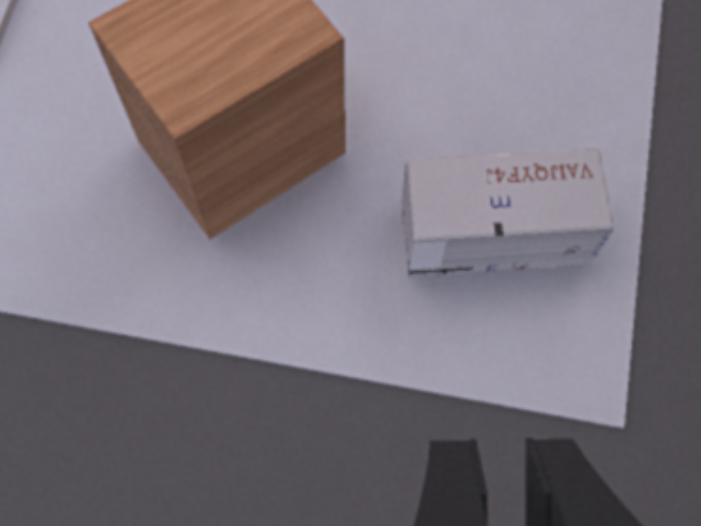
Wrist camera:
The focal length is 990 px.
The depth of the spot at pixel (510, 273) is 35.0 centimetres.
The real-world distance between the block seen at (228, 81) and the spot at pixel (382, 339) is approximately 10.5 centimetres.
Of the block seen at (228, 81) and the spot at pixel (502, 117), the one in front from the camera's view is the block seen at (228, 81).
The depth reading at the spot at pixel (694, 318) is 34.6 centimetres.
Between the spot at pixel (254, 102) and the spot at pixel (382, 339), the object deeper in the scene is the spot at pixel (382, 339).
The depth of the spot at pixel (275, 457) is 32.9 centimetres.
